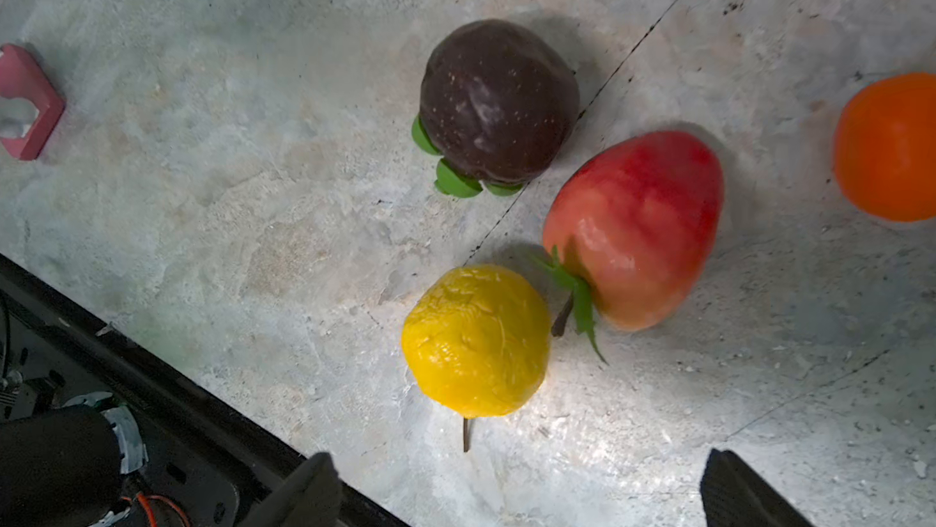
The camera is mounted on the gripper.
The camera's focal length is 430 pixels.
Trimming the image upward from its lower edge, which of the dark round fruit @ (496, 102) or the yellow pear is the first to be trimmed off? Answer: the yellow pear
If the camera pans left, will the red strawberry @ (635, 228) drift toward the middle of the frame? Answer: no
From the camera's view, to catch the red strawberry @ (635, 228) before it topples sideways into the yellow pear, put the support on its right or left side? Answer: left
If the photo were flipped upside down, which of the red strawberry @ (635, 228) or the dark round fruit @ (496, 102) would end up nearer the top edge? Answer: the red strawberry
